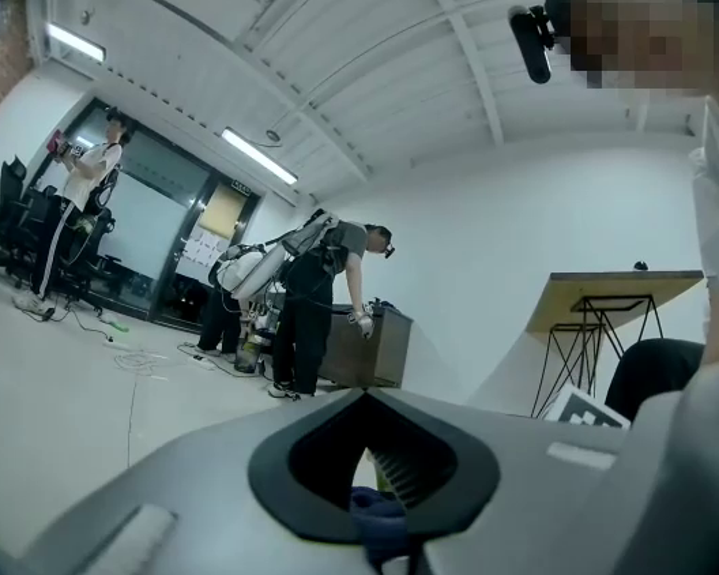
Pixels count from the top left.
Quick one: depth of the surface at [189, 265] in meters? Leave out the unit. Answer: 2.56
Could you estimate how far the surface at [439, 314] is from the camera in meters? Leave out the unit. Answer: 1.66
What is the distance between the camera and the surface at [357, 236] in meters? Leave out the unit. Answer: 1.29
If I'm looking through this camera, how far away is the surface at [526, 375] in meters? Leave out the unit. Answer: 1.10
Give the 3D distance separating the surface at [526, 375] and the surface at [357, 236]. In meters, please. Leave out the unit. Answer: 1.48
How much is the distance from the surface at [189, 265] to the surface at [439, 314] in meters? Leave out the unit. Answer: 3.38
